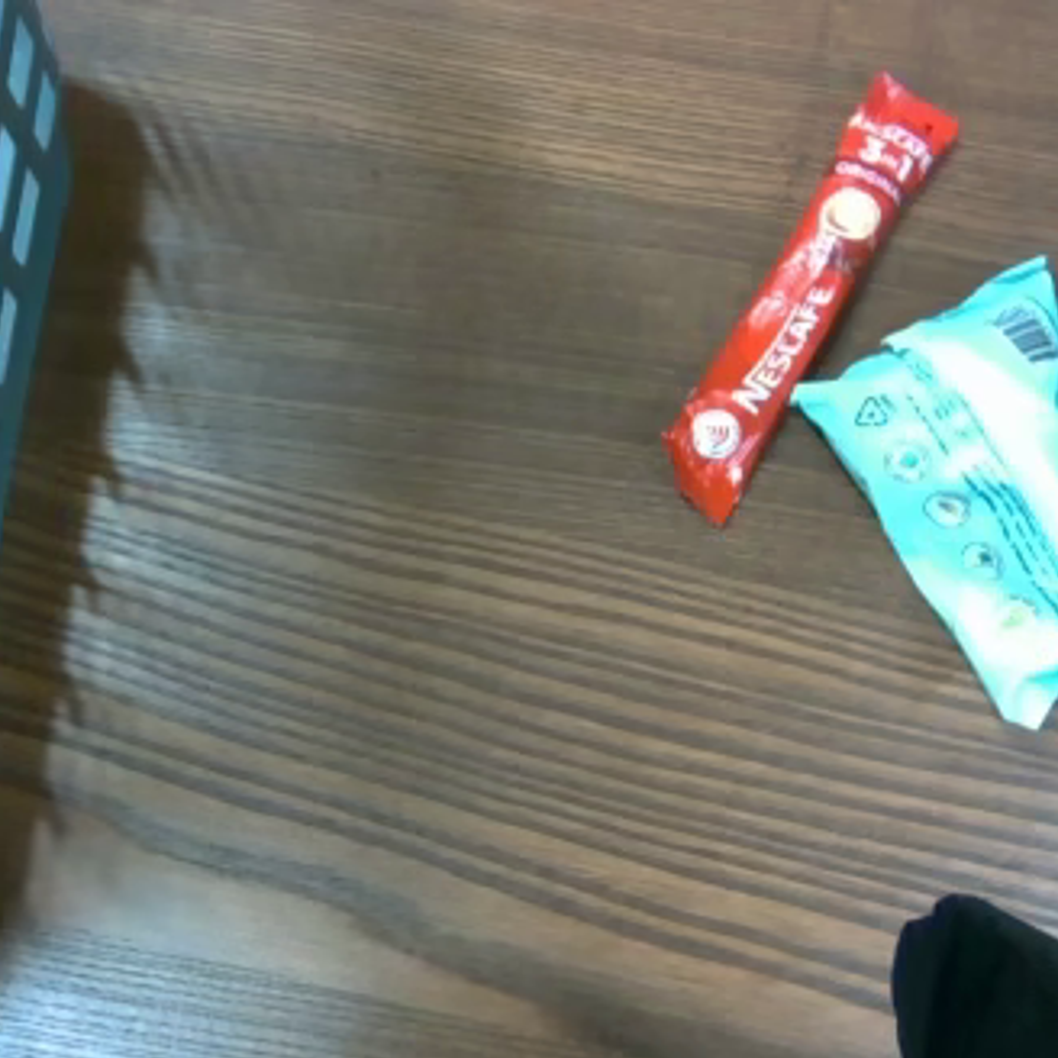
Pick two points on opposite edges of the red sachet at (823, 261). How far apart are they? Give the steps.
Physical size ≈ 15.0 cm
Endpoints: (684, 493), (920, 100)
Size in the image = √((920 − 684)² + (493 − 100)²) = 458 px
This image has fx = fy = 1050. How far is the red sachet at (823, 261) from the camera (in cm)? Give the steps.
Distance = focal length × physical size / size in the image = 1050 × 15.0 / 458 = 34.4 cm
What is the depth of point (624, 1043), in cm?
31.6
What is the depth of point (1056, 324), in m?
0.302
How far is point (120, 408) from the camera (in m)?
0.348
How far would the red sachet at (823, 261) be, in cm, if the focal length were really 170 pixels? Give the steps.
Distance = focal length × physical size / size in the image = 170 × 15.0 / 458 = 5.6 cm
